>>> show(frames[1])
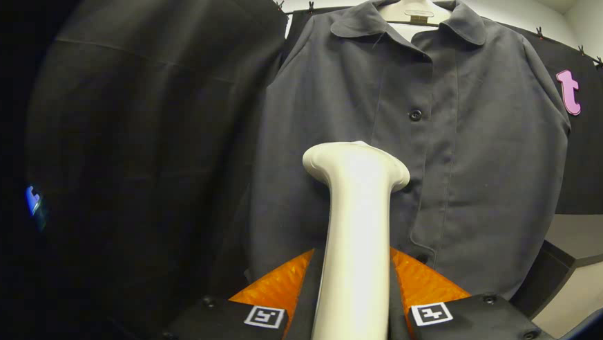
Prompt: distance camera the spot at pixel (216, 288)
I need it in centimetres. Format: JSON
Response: {"answer_cm": 89.3}

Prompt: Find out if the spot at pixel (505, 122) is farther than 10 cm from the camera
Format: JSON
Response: {"answer": true}

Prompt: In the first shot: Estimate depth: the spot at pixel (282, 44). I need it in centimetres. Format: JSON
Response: {"answer_cm": 124.8}

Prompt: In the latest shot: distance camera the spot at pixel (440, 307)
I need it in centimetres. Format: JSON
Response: {"answer_cm": 5.8}

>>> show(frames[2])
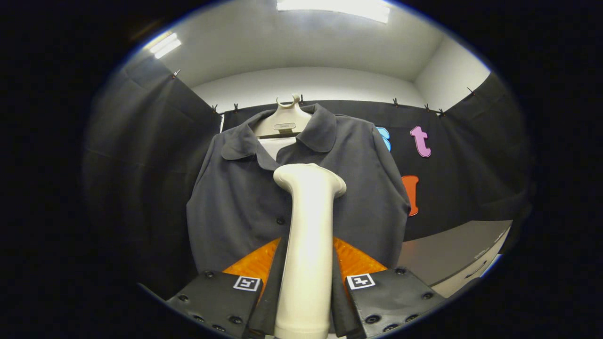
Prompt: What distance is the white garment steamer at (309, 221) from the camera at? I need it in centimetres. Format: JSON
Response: {"answer_cm": 11.3}

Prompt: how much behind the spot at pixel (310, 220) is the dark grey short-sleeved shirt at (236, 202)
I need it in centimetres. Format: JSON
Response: {"answer_cm": 16.7}

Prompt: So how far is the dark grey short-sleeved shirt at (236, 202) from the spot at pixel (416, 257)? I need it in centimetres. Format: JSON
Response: {"answer_cm": 51.0}

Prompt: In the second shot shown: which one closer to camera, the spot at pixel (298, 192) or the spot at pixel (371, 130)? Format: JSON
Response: {"answer": "spot at pixel (298, 192)"}

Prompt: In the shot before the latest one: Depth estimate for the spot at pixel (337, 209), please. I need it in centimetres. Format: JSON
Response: {"answer_cm": 12.6}

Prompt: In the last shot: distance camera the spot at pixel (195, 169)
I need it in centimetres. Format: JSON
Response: {"answer_cm": 89.0}

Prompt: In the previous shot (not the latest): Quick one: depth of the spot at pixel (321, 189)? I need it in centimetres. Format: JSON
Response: {"answer_cm": 29.6}

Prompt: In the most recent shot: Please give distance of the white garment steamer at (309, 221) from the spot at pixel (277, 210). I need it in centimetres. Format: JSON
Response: {"answer_cm": 16.7}

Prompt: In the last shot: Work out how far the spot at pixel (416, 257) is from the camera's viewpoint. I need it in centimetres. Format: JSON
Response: {"answer_cm": 29.8}

